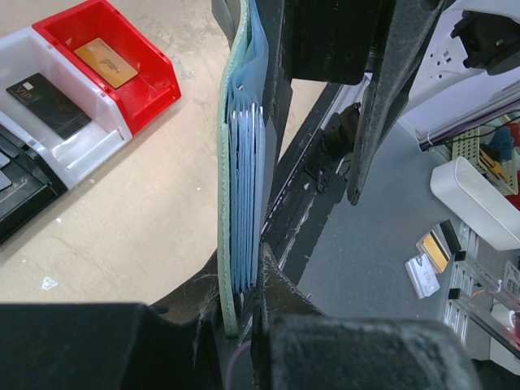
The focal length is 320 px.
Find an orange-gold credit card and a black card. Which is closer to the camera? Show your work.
Orange-gold credit card: at (96, 53), depth ≈ 52.5 cm
Black card: at (35, 91), depth ≈ 46.3 cm
Comparison: 46.3 < 52.5
Answer: black card
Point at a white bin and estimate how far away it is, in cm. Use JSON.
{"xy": [457, 183], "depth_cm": 80.2}
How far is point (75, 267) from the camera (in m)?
0.43
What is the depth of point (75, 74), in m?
0.43
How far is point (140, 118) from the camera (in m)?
0.49
